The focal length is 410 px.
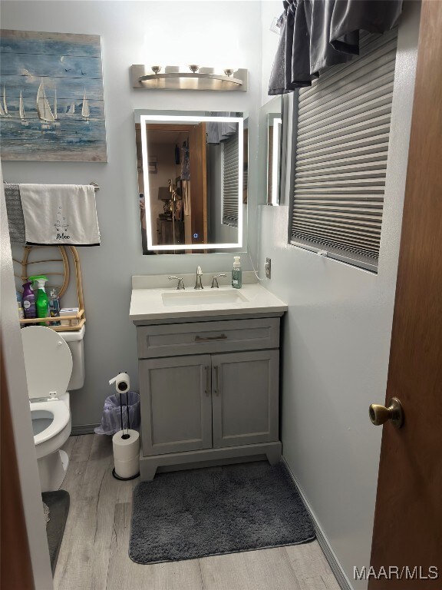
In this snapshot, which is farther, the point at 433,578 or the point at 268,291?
the point at 268,291

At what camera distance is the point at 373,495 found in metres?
1.29

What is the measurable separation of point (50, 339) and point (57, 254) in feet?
1.65

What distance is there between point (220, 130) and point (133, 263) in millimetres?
921

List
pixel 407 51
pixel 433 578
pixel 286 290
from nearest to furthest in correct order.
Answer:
pixel 433 578 < pixel 407 51 < pixel 286 290

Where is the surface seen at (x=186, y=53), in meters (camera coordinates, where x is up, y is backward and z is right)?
(1.32, -2.27, -0.19)

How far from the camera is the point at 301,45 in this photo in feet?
4.84

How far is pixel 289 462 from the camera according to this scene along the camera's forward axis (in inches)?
84.9

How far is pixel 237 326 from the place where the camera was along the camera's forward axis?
2078mm

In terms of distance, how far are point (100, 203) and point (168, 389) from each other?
3.65 feet

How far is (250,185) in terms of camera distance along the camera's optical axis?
250 cm

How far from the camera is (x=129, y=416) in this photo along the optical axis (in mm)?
2398

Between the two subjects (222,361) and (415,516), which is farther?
(222,361)

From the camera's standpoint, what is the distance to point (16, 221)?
2.22 meters

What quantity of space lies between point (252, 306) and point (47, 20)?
1.80m

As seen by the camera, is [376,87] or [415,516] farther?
[376,87]

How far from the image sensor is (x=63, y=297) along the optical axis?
2426 mm

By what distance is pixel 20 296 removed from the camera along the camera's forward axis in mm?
2332

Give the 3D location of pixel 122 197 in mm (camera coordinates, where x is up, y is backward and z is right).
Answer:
(558, -2365, -562)

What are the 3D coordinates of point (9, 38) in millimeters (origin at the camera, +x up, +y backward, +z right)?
(1296, -2094, -1067)

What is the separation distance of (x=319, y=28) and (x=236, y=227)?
4.29 feet

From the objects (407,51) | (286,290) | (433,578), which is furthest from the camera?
(286,290)

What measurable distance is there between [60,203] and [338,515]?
1.99 metres
